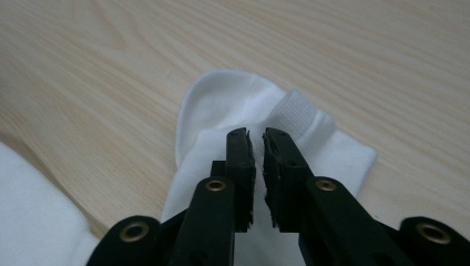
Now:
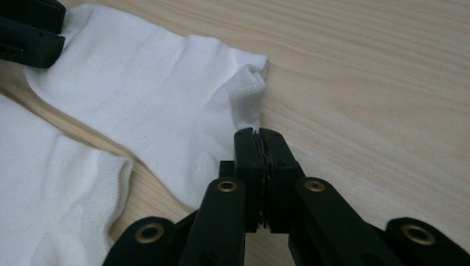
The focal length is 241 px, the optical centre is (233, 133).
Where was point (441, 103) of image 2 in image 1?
out of view
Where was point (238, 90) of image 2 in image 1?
hidden
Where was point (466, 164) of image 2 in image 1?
out of view
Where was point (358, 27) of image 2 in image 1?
[426, 132]
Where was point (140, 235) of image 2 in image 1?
on the gripper
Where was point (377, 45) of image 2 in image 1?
[447, 161]
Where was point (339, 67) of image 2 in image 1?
[406, 182]
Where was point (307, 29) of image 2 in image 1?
[371, 124]
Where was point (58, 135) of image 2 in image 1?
[80, 219]
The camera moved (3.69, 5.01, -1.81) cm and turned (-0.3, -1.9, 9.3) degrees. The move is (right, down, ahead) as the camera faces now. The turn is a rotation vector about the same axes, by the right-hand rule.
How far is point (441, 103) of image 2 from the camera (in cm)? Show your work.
Same point in image 1: out of view, so can't triangulate
Depth ≈ 12.8 cm
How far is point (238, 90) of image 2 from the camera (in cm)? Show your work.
Same point in image 1: hidden, so can't triangulate
Depth ≈ 11.4 cm
